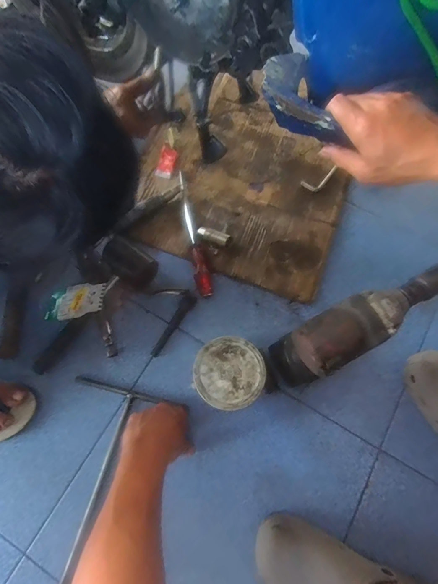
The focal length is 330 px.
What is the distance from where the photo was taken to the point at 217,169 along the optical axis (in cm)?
69.2

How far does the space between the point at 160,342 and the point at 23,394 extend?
23.6 centimetres

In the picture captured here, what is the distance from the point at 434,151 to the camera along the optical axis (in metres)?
0.312

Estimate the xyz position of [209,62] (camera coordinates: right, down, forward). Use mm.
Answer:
(-14, -328, 465)

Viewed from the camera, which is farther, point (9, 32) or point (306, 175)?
point (306, 175)

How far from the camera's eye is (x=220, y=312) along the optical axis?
0.598 metres

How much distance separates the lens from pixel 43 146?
229 millimetres

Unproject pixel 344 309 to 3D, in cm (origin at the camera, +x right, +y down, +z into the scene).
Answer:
(13.4, 1.9, 34.5)

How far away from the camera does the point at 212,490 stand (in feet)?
1.677

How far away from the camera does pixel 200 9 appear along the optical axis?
1.333 ft

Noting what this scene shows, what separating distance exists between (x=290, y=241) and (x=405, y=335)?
0.877 feet

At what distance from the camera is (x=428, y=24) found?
33.4cm

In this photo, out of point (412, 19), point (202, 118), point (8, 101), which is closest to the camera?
point (8, 101)

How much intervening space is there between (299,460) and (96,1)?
705 mm

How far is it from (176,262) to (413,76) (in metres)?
0.440

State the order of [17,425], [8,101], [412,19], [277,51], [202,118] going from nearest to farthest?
[8,101]
[412,19]
[277,51]
[17,425]
[202,118]

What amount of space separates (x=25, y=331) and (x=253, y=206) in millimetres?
487

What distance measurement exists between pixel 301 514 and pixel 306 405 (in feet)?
0.522

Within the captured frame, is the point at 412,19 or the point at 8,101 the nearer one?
the point at 8,101

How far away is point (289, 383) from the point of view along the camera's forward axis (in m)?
0.555

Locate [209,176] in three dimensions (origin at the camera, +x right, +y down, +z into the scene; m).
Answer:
(-0.019, -0.243, 0.687)

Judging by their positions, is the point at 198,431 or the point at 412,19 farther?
the point at 198,431

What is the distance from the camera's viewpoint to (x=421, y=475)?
515 millimetres
